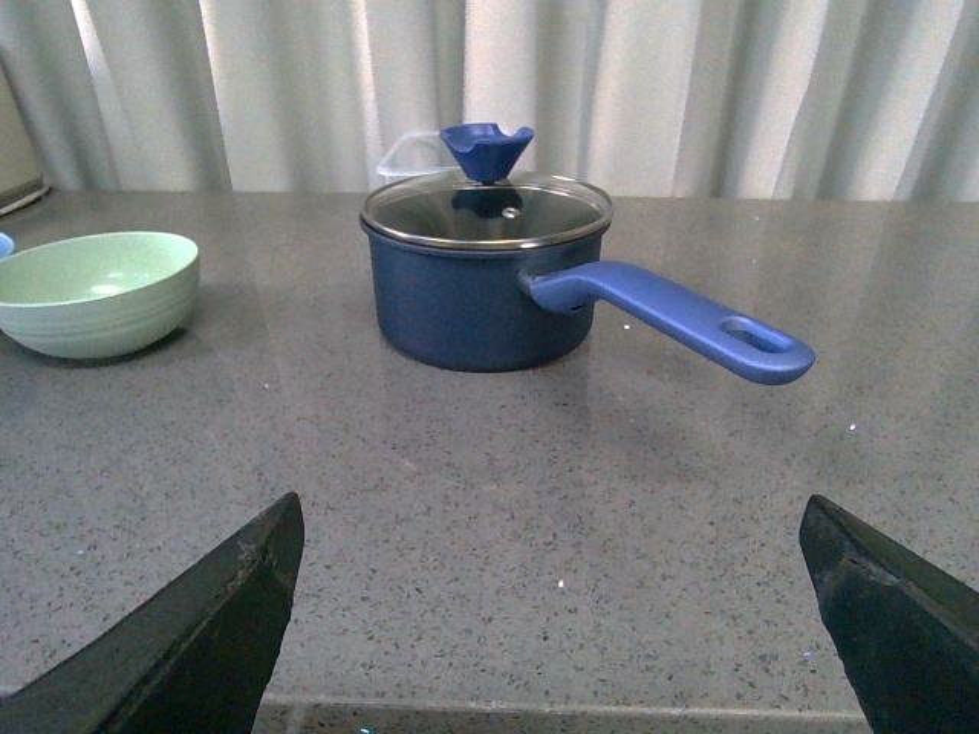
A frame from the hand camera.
- what's the side-to-side gap from the fingers to the pot at 474,291
- left 1.8 cm
- I need the approach-axis distance from the fingertips to the pot at 474,291.
- 26.1 cm
